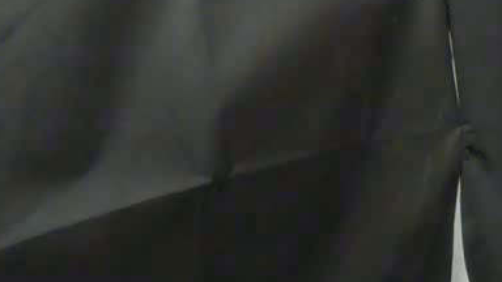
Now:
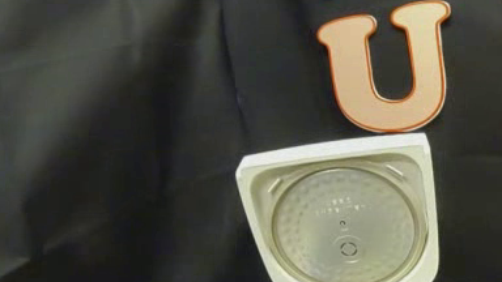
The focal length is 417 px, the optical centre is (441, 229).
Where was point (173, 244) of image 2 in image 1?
[366, 200]
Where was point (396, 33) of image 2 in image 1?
out of view
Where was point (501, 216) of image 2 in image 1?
out of view
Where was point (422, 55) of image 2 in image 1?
out of view
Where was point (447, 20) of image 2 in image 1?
out of view
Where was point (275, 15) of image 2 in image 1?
out of view
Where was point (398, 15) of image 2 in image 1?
out of view
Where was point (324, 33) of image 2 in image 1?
out of view
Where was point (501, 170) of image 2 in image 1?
out of view
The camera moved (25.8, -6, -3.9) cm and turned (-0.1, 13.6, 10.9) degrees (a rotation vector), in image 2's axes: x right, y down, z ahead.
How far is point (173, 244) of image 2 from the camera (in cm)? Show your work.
In image 1: (366, 200)
Lens distortion: too large to triangulate
Depth by eye ≈ 81.0 cm
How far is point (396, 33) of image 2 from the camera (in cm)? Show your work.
In image 1: out of view, so can't triangulate
Depth by eye ≈ 78.5 cm
